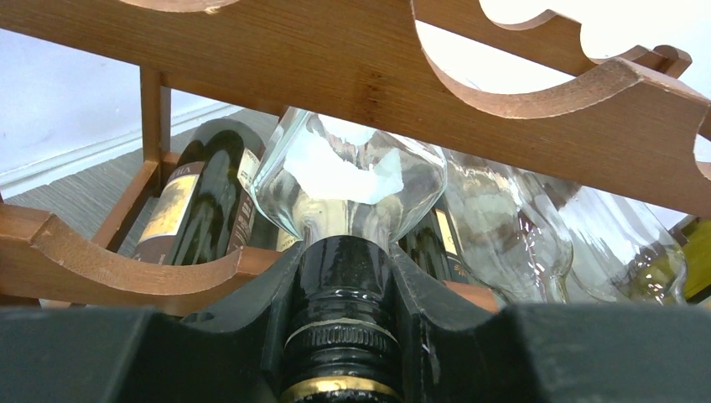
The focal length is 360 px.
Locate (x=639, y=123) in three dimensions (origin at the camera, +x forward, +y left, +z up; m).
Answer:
(0.107, -0.086, 0.024)

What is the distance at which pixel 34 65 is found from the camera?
1.139 ft

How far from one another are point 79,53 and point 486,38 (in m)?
0.401

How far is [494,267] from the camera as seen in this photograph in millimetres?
207

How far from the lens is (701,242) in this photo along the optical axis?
0.941ft

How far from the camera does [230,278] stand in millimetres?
143

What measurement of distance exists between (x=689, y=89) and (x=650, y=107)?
0.015 metres

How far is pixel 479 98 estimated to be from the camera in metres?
0.108

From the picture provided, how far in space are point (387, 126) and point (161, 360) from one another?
82mm

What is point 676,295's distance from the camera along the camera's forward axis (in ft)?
0.726

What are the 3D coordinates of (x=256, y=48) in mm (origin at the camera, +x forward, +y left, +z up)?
(88, 23, 38)

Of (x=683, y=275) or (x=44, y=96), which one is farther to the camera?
(x=44, y=96)

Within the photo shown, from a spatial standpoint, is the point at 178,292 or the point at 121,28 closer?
the point at 121,28

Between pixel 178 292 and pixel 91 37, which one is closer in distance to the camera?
pixel 91 37

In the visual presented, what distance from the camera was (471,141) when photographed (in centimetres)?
10.9

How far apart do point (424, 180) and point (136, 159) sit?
36.3 centimetres

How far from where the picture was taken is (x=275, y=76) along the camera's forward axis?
0.305ft

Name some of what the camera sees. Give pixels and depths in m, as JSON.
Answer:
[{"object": "wine bottle", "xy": [353, 180], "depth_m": 0.130}]
